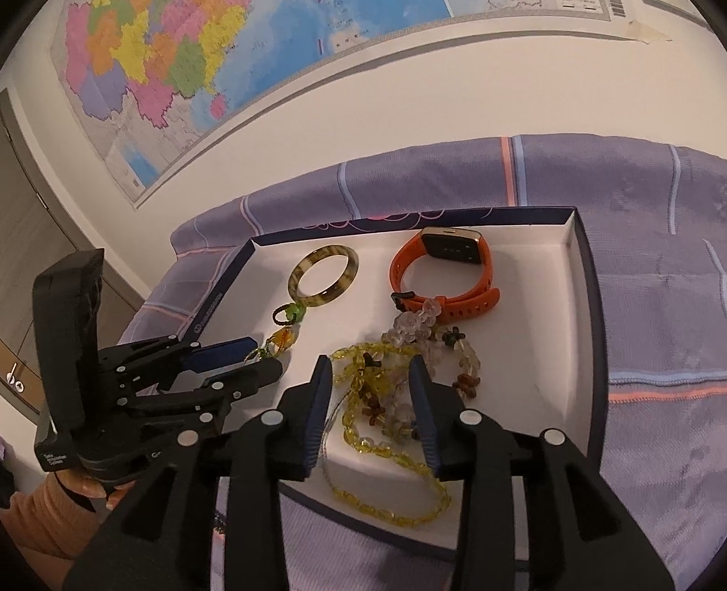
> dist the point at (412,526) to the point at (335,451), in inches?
2.4 inches
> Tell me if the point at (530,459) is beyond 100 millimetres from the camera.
no
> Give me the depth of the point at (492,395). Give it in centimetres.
12.7 centimetres
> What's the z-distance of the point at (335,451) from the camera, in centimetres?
14.2 centimetres
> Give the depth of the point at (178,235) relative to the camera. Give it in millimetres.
513 millimetres
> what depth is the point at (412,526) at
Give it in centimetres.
9.9 centimetres
